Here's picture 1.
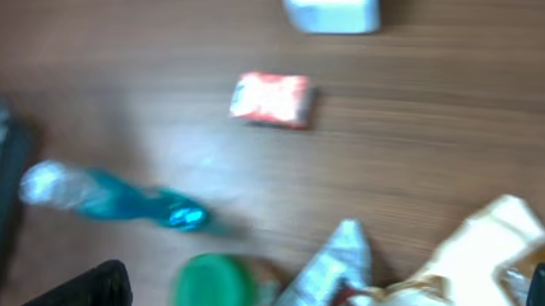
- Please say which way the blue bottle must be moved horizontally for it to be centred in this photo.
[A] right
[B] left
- A
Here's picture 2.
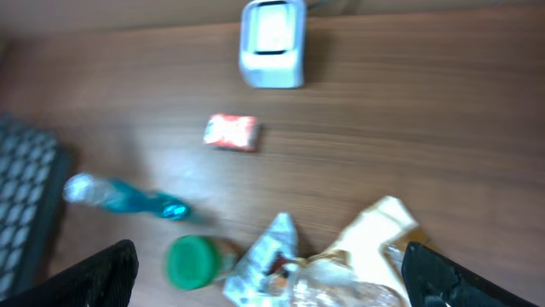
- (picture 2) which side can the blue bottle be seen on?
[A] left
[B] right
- A
